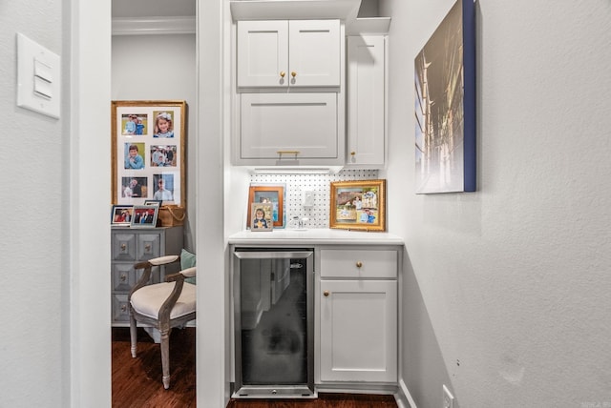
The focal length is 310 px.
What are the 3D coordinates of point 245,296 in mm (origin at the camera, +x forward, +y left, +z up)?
(1846, 351, -548)

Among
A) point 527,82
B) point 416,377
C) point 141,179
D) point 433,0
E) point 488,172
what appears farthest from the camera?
point 141,179

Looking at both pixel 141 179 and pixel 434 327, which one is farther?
pixel 141 179

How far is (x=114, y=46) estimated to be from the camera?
9.52 ft

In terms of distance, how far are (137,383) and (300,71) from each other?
7.40ft

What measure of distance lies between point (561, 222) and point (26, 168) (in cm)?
105

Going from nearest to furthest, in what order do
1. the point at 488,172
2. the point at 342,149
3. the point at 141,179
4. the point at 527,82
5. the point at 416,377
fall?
the point at 527,82, the point at 488,172, the point at 416,377, the point at 342,149, the point at 141,179

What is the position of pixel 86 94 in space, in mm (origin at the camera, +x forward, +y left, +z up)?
(682, 476, 238)

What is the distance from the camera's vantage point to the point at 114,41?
2906 millimetres

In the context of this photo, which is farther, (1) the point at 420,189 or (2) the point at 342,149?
(2) the point at 342,149

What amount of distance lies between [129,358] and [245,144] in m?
1.80

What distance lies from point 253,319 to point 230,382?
387 millimetres

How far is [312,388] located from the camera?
183 cm

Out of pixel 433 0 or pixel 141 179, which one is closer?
pixel 433 0

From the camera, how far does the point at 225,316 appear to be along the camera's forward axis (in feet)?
5.82

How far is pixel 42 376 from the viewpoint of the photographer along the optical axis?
0.60 m

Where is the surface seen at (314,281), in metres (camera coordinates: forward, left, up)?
(1.84, -0.05, -0.46)

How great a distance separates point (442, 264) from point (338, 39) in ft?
5.06

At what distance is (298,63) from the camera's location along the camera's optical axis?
2012 millimetres

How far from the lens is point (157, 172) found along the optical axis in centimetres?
289

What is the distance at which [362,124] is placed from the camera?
2.13 m

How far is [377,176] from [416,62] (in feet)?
3.32

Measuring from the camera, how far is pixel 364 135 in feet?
7.02
